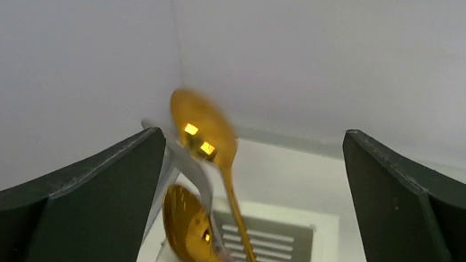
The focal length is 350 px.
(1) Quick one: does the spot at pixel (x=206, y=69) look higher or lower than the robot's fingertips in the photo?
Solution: higher
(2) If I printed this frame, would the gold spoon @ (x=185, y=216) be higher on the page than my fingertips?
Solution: no
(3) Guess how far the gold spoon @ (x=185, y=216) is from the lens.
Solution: about 203 mm
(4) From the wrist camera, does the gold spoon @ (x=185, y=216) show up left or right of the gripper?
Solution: left
